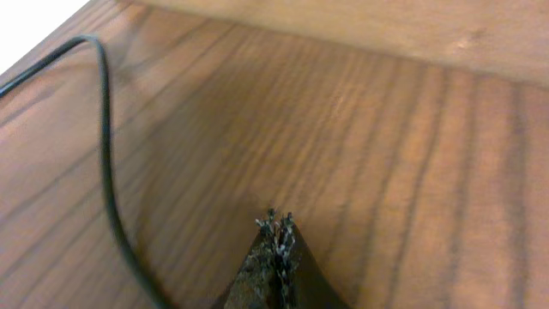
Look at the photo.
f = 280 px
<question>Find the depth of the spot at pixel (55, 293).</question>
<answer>0.109m</answer>
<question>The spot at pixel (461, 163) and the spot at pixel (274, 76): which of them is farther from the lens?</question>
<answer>the spot at pixel (274, 76)</answer>
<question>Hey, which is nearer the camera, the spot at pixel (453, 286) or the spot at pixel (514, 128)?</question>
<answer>the spot at pixel (453, 286)</answer>
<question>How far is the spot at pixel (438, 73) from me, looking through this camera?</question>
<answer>0.126m</answer>
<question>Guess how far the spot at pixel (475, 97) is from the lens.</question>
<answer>0.117m</answer>
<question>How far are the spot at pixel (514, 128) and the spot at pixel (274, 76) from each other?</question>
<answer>0.105m</answer>
